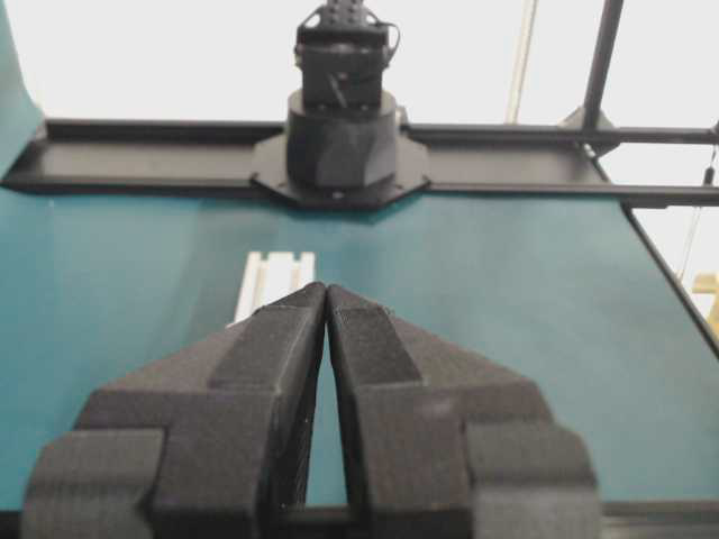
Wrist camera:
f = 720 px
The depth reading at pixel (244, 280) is 67.1 centimeters.
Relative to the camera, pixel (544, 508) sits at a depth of 7.6 centimeters.
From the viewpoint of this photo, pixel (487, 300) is 65.7 centimeters away.
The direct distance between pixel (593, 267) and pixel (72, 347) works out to 49.1 centimeters.
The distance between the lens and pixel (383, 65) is 75.9 centimeters.
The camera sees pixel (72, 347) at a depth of 58.3 centimeters.
